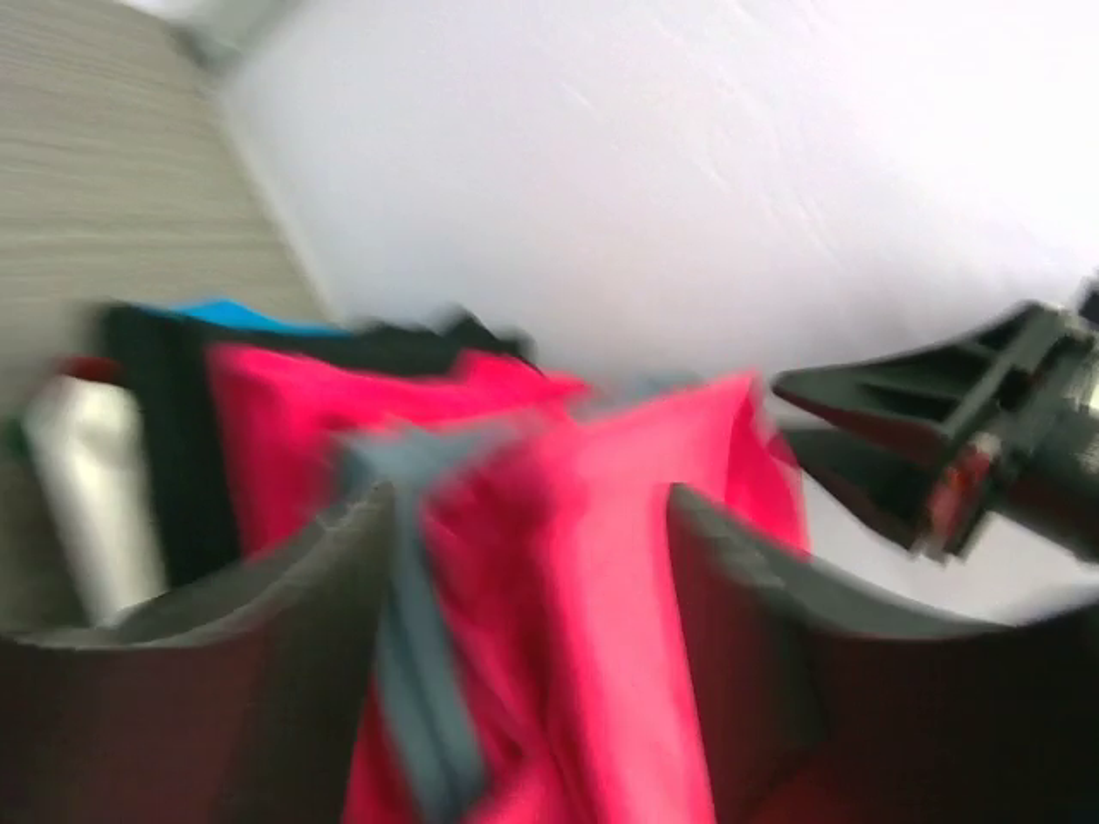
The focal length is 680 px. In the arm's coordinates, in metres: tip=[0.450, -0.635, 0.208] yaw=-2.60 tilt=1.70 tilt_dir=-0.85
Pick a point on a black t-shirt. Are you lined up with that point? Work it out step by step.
Black t-shirt: pixel (158, 347)
Going straight down, the gripper lands at: (103, 728)
Error right in the picture ≈ -0.067 m, ignoring height (the point only appears right of the landing spot because of the viewpoint)
Error up in the picture ≈ 0.061 m
Picture right, in the arm's axes = (cos(yaw), sin(yaw)) = (cos(-2.60), sin(-2.60)) = (-0.857, -0.516)
Picture up, in the arm's axes = (-sin(yaw), cos(yaw)) = (0.516, -0.857)
Move = error right × picture right + error up × picture up = -0.067 × (-0.857, -0.516) + 0.061 × (0.516, -0.857) = (0.089, -0.018) m
New position = tip + move = (0.450, -0.635) + (0.089, -0.018) = (0.539, -0.653) m
Distance to move = √(0.089² + (-0.018)²) = 0.091 m
Lined up (within 0.02 m)? 0.091 ≥ 0.02, so no
